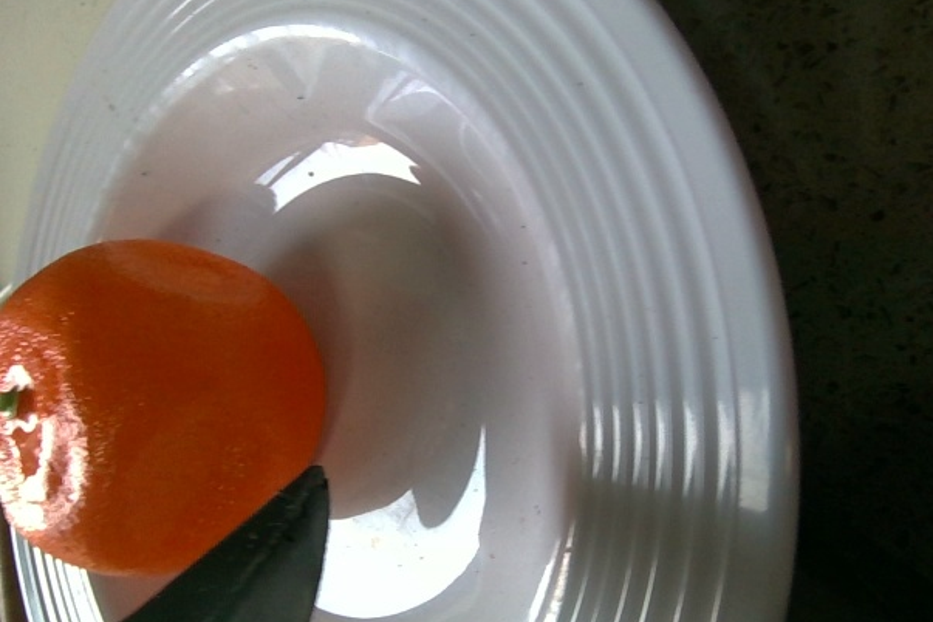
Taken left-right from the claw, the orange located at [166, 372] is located 6.8 centimeters to the left.
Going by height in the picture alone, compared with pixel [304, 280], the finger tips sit lower.
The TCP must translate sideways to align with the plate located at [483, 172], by 1.0 centimeters to the left.
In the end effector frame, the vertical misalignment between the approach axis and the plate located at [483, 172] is 4.3 centimeters up.
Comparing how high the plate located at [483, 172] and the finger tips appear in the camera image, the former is higher.
